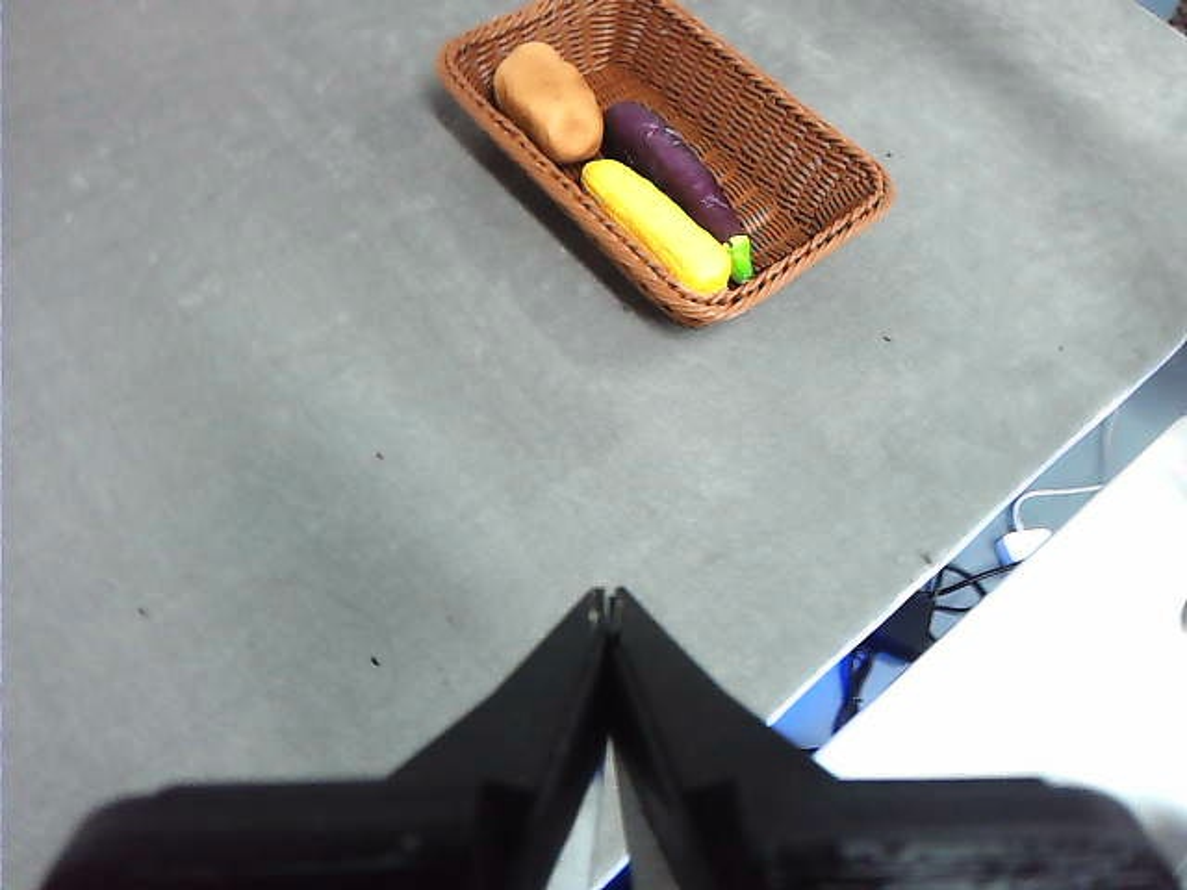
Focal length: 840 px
Estimate the actual length of the potato. Report lengths in cm. A rough figure will do.
Roughly 9 centimetres.
I want to know how far the dark purple eggplant @ (640,139) is from the corn @ (640,208). Report lengths in cm. A rough figure will do.
About 7 centimetres apart.
What's the depth to the potato, in cm? A rough figure will do.
It's about 57 centimetres away.
what depth is the dark purple eggplant at
Report lengths in cm. A rough figure will do.
Close to 58 centimetres.
